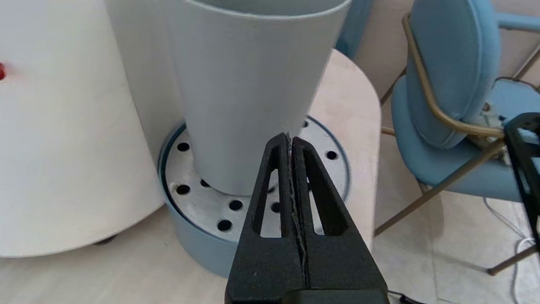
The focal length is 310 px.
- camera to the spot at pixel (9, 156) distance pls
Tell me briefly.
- The camera is separated from the spot at pixel (9, 156) by 0.122 meters.
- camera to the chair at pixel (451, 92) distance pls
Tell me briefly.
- The camera is separated from the chair at pixel (451, 92) by 0.614 meters.
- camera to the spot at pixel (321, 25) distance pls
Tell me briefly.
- The camera is separated from the spot at pixel (321, 25) by 0.104 meters.
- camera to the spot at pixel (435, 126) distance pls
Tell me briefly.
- The camera is separated from the spot at pixel (435, 126) by 0.700 meters.
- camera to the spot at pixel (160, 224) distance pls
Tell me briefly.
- The camera is separated from the spot at pixel (160, 224) by 0.216 meters.
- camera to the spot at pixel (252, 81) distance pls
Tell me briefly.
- The camera is separated from the spot at pixel (252, 81) by 0.113 meters.
